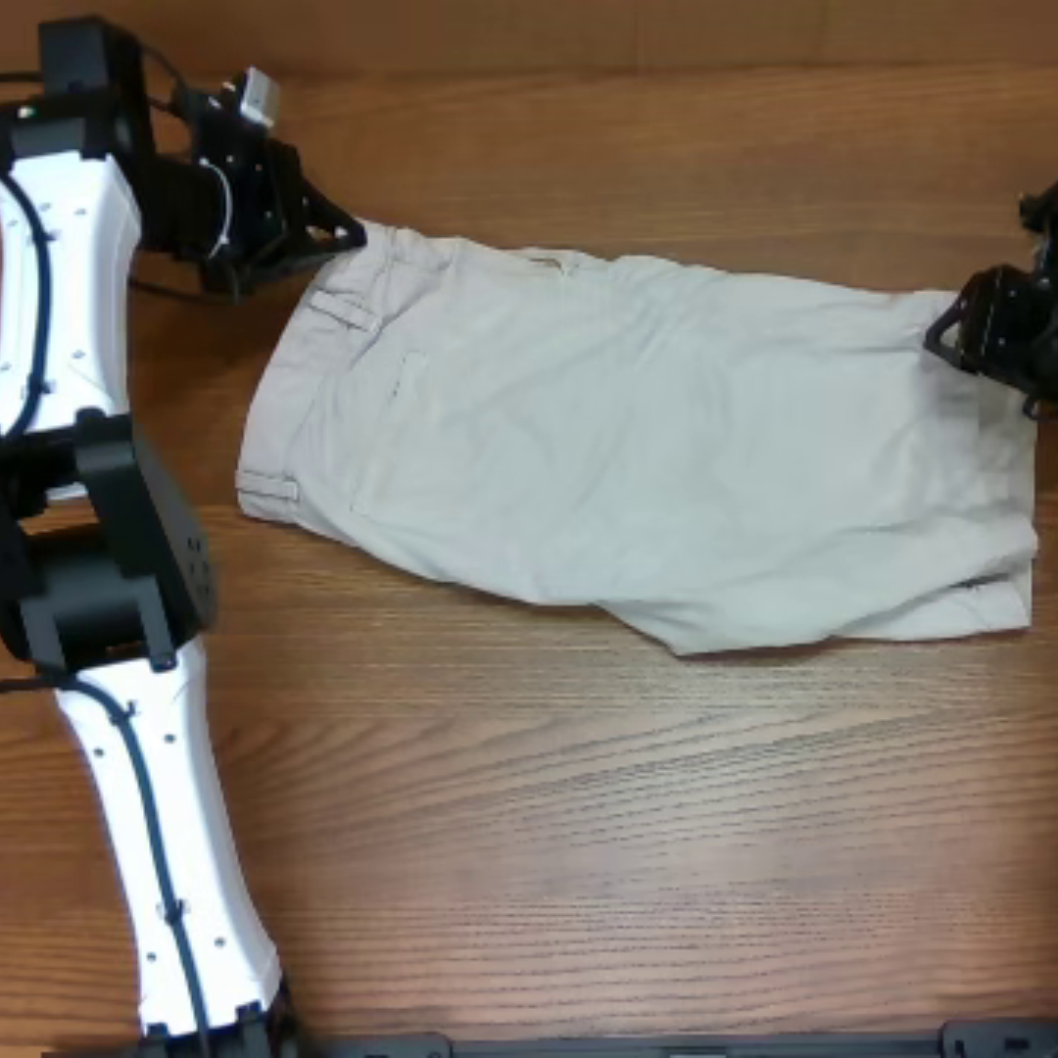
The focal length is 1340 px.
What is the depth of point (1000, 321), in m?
0.859
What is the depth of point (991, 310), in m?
0.855
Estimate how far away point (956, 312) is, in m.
0.915
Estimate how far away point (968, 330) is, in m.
0.880
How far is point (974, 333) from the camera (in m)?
0.875
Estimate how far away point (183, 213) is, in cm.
81.3
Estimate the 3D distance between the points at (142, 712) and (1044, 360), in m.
0.572
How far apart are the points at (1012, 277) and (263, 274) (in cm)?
48.7
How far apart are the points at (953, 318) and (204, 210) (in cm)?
49.6
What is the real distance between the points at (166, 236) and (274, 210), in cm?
6.8
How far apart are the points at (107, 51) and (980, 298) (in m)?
0.558
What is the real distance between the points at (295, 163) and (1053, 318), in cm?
48.9
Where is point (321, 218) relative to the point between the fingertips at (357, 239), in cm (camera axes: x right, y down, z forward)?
-1.9, -0.9, -2.3
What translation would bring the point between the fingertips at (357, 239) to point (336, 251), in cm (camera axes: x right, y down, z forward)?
-0.8, 1.5, -3.1
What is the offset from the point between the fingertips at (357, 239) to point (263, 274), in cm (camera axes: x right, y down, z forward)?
-4.9, 3.6, -6.2
